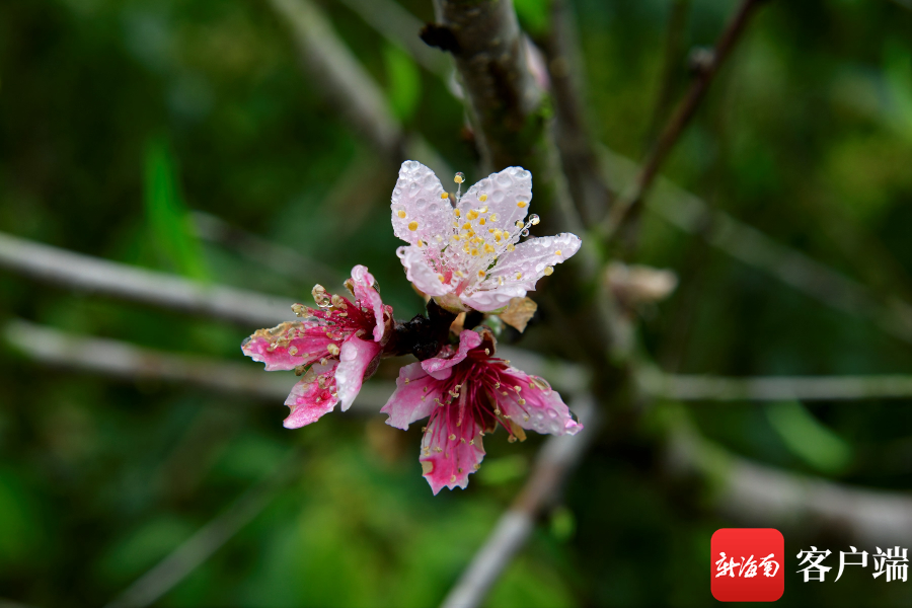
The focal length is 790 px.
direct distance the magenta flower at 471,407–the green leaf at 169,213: 9.2 centimeters
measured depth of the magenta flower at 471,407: 12.7 centimeters
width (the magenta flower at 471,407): 2.8 centimeters
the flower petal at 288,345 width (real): 0.7 centimeters
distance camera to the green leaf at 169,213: 17.8 centimeters
